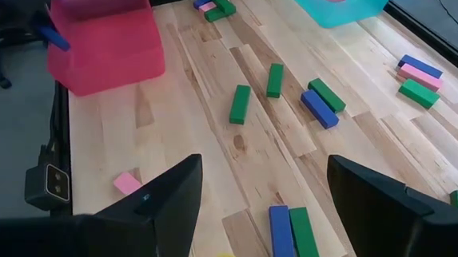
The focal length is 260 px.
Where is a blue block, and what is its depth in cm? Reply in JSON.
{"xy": [316, 104], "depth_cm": 44.3}
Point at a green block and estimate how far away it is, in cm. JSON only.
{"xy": [301, 229], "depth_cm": 32.8}
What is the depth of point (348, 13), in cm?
57.8
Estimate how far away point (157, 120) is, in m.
0.44
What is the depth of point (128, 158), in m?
0.40
